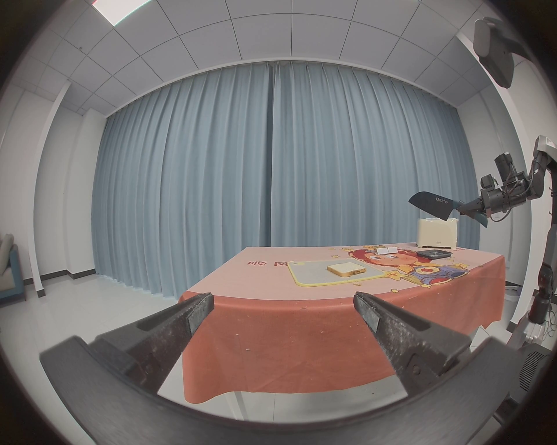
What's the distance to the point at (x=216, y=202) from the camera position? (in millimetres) Close to 1353 mm.
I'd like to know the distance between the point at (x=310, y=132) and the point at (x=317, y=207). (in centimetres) They're about 74.1 cm apart.
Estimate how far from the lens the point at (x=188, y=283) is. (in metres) 1.365 m from the camera.
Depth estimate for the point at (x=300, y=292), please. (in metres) 0.293 m from the camera.
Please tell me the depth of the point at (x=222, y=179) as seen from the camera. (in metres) 1.323 m.
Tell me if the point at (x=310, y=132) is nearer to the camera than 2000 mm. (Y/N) Y.
